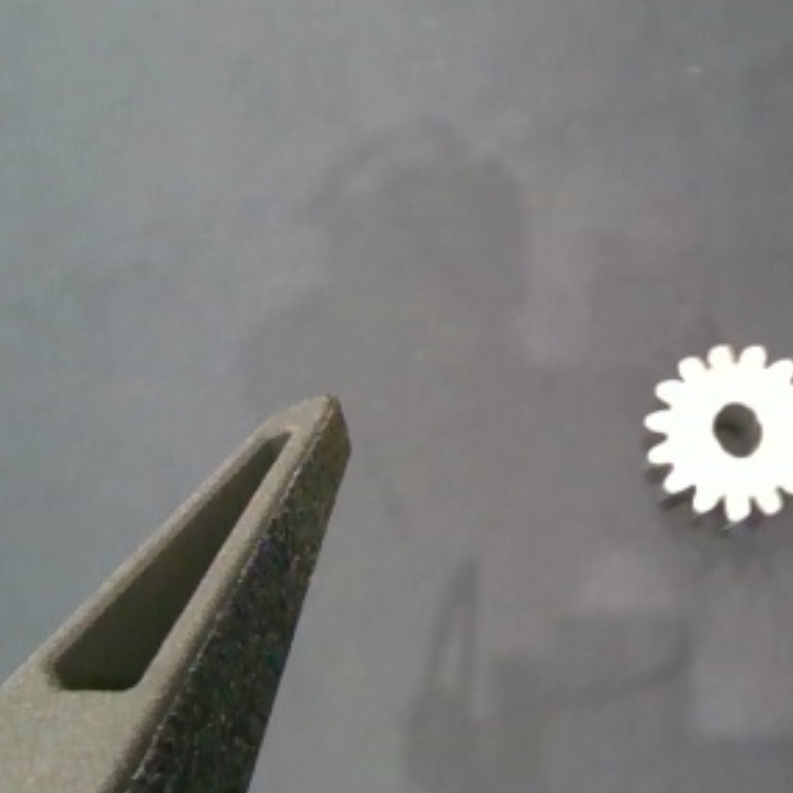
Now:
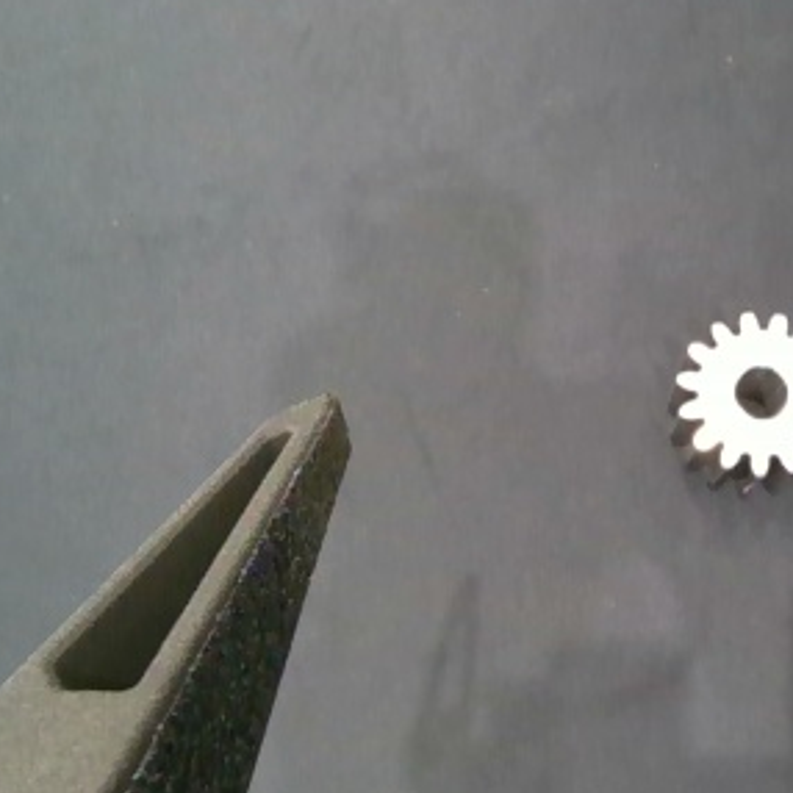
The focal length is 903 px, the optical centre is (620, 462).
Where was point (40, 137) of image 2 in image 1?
out of view
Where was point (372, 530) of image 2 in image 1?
[338, 584]
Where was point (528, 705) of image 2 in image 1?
[506, 759]
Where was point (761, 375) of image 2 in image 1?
[737, 412]
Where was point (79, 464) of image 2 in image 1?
[28, 526]
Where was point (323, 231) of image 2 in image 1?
[273, 269]
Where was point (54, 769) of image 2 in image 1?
on the gripper
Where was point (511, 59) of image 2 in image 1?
[464, 78]
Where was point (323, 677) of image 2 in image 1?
[292, 740]
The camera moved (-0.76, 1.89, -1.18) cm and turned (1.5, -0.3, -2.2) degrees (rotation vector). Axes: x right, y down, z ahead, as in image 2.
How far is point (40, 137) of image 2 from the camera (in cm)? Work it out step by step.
Same point in image 1: out of view, so can't triangulate
Depth ~ 29.8 cm
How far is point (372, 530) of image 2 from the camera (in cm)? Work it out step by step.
Same point in image 1: (338, 584)
Lens distortion: small
Corrected for the turn = (338, 584) rotated by (-1.5, 0.3, 2.2) degrees = (337, 597)
Shift in y = 597 - 530 = 67 px
Pixels from centre = 597 - 462 = 135 px
Depth = (focal length * move down - pixels from centre * move ahead) / shift = (903 * 1.89 - 135 * (-1.18)) / 67 = (1706.67 - (-159.3)) / 67 = 1865.97 / 67 = 27.9 cm
